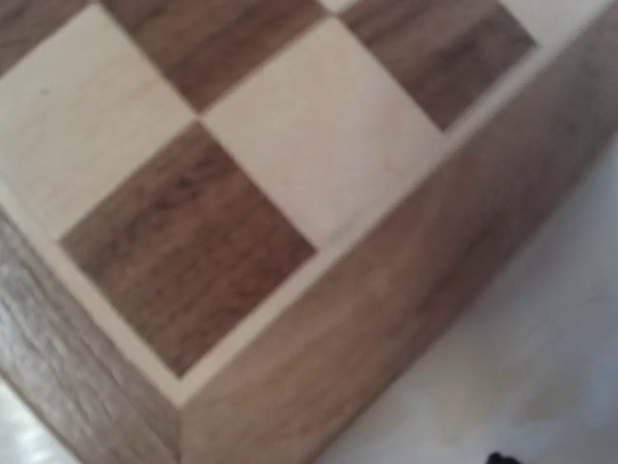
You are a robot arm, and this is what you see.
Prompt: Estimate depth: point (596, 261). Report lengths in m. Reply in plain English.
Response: I'd estimate 0.113 m.

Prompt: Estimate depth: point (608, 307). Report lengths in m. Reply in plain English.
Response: I'd estimate 0.113 m.

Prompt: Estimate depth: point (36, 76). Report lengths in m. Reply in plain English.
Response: I'd estimate 0.082 m.

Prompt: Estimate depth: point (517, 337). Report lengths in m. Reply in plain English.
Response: I'd estimate 0.108 m.

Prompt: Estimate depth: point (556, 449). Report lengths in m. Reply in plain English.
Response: I'd estimate 0.108 m.

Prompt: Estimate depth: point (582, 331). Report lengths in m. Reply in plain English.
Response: I'd estimate 0.111 m.

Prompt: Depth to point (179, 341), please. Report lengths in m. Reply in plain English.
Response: It's roughly 0.081 m from the lens.

